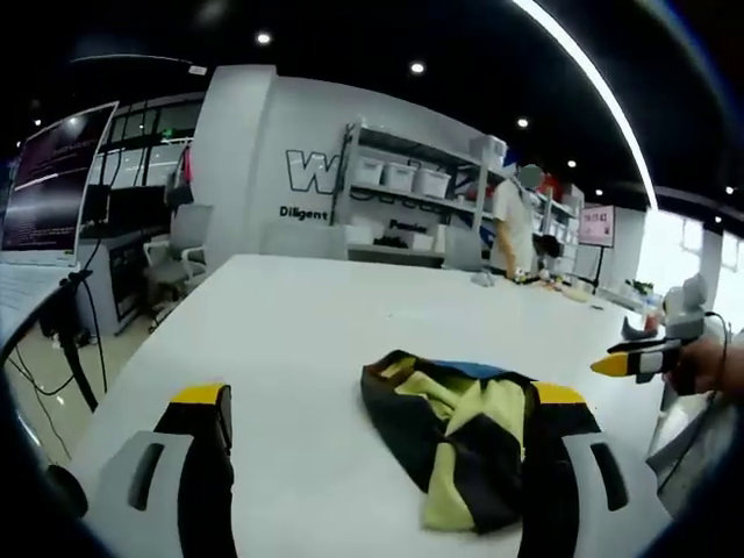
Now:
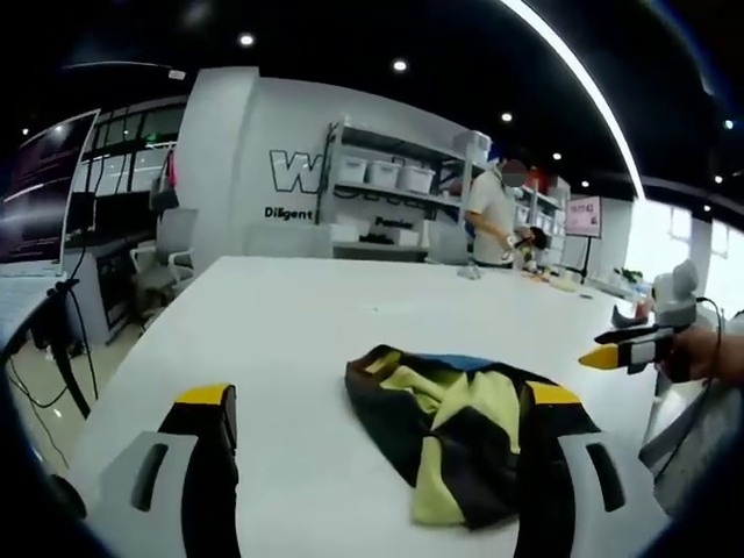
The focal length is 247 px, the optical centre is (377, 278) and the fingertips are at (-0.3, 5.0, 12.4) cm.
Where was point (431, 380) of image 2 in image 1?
[445, 387]
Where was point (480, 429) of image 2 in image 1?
[494, 438]
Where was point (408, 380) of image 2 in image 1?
[422, 386]
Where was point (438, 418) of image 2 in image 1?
[452, 425]
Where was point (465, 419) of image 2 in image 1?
[479, 426]
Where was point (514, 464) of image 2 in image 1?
[524, 473]
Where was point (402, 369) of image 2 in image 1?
[417, 374]
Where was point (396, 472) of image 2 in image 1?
[409, 478]
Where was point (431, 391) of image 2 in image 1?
[446, 398]
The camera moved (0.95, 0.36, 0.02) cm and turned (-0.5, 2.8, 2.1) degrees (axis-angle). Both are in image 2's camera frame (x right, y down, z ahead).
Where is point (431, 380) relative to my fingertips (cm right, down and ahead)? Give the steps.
In image 1: (445, 387)
Lens distortion: small
With the camera's turn undone = (445, 387) rotated by (0.5, -2.8, -2.1) degrees = (436, 381)
Shift in x = 436 - 431 = 5 px, too small to triangulate
Estimated depth ≈ 29.6 cm
Right of the camera ≈ 7.1 cm
Down from the camera ≈ 13.3 cm
From the fingertips = (right, down, depth) - fingertips = (7.1, 13.3, 29.6) - (-0.3, 5.0, 12.4) = (7.4, 8.3, 17.2) cm
Would closing now pinch that exact spot? no
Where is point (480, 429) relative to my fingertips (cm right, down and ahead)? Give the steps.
In image 1: (494, 438)
Lens distortion: too large to triangulate
Estimated depth ≈ 18.4 cm
Right of the camera ≈ 9.6 cm
Down from the camera ≈ 14.1 cm
From the fingertips = (right, down, depth) - fingertips = (9.6, 14.1, 18.4) - (-0.3, 5.0, 12.4) = (9.9, 9.1, 6.0) cm
Would closing now pinch that exact spot? no
